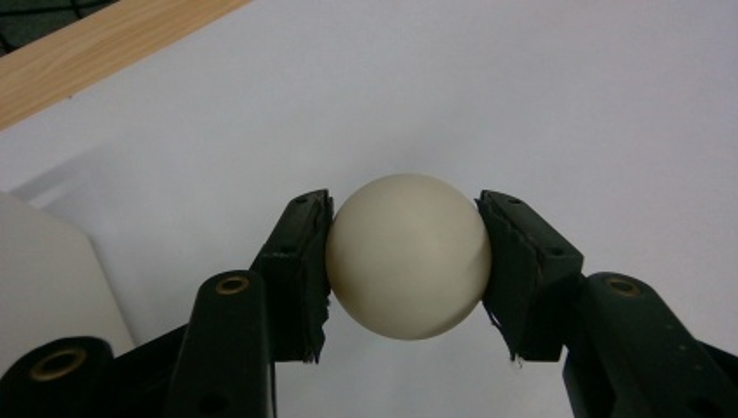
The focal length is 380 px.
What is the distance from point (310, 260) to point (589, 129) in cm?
22.3

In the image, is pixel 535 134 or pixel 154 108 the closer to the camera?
pixel 535 134

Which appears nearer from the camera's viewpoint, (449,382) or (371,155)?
(449,382)

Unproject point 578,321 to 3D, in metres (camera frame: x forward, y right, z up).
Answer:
(0.070, 0.039, -0.021)

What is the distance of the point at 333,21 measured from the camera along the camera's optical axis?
27.6 cm

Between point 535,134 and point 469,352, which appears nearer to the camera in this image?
point 469,352

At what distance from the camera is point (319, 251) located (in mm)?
89

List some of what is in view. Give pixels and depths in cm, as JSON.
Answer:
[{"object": "ball", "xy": [406, 253], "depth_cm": 8.2}]

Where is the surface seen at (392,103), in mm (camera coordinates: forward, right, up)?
(248, 15, 69)

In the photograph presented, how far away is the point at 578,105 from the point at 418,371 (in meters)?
0.19

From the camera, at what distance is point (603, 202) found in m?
0.22

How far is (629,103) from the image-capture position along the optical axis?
0.787 ft

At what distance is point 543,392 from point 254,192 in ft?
0.62

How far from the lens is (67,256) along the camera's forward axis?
0.604 ft

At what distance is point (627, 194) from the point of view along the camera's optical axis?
218 millimetres

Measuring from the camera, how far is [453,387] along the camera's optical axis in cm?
18.6

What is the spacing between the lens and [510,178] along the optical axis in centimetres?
22.5

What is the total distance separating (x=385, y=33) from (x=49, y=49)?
276 millimetres
